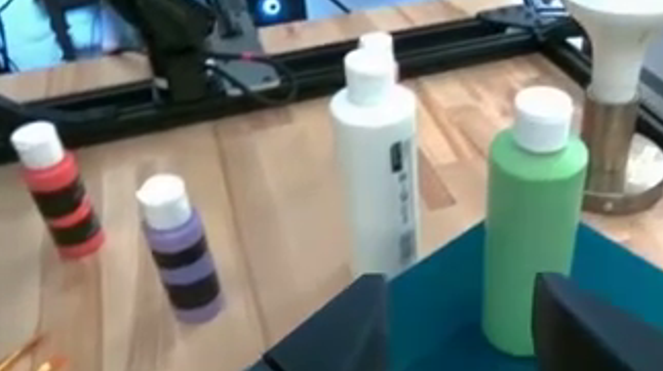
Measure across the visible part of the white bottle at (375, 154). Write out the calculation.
Real span ≈ 4.6 cm
Edge pixels: (338, 160), (417, 148)
Span in pixels = sqrt((417 - 338)^2 + (160 - 148)^2) = 80 px
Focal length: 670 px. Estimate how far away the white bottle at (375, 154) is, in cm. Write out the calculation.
Depth = focal length * real span / span in pixels = 670 * 4.6 / 80 = 38.5 cm
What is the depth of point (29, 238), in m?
0.50
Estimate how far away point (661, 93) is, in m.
2.28
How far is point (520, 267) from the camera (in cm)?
36.1
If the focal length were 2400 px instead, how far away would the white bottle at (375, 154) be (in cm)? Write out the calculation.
Depth = focal length * real span / span in pixels = 2400 * 4.6 / 80 = 138.0 cm
